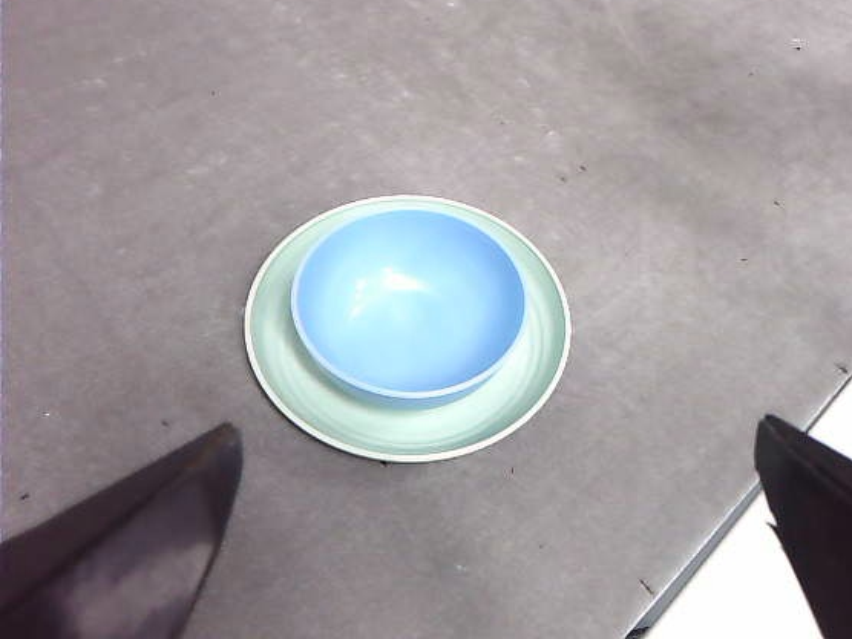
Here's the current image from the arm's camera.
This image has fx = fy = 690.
**Question:** is the plate near (362,428) over 130 mm wide
(yes/no)
**Answer:** yes

**Question:** What does the bowl near (406,294) measure across in mm?
**Answer:** Somewhere near 143 mm.

